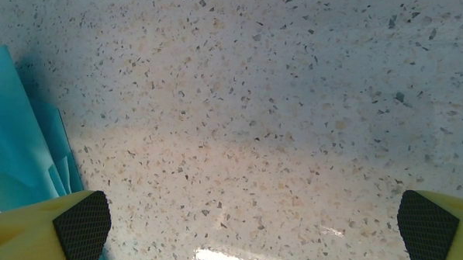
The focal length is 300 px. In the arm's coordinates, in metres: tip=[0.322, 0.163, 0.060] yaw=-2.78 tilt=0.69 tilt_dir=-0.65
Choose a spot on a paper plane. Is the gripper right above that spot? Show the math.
Paper plane: pixel (23, 138)
Going straight down, the gripper lands at: (299, 180)
Offset right in the image ≈ -0.170 m
Offset up in the image ≈ 0.018 m
Image right, in the arm's axes = (cos(yaw), sin(yaw)) = (cos(-2.78), sin(-2.78)) = (-0.935, -0.354)
Image up, in the arm's axes = (-sin(yaw), cos(yaw)) = (0.354, -0.935)
Move = offset right × image right + offset up × image up = -0.170 × (-0.935, -0.354) + 0.018 × (0.354, -0.935) = (0.165, 0.043) m
Target = tip + move = (0.322, 0.163) + (0.165, 0.043) = (0.487, 0.206) m
Distance to move = √(0.165² + 0.043²) = 0.171 m
Lined up (within 0.02 m)? 0.171 ≥ 0.02, so no
